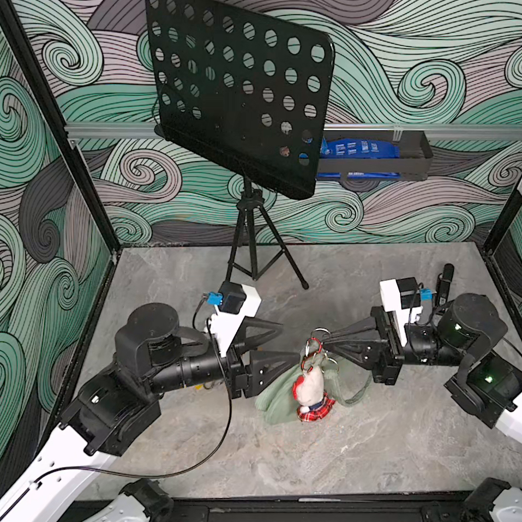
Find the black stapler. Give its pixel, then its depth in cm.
(445, 279), 110.4 cm
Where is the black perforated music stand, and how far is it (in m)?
(251, 93), 0.681 m
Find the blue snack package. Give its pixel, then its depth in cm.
(342, 148), 93.7 cm
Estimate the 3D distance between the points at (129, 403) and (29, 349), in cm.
57.0
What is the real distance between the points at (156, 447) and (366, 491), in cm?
44.5
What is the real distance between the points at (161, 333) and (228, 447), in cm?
50.7
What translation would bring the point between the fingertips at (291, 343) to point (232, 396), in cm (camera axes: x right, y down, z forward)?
-7.6, 5.9, -5.6
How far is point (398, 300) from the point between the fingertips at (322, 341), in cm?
13.2
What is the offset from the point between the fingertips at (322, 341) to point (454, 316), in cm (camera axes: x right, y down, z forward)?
15.8, -4.3, -7.6
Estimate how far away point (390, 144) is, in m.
0.964
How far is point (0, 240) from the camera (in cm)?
78.5
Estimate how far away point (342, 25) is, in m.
0.814
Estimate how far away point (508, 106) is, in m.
0.935
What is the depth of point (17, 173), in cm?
83.7
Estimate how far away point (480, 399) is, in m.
0.513
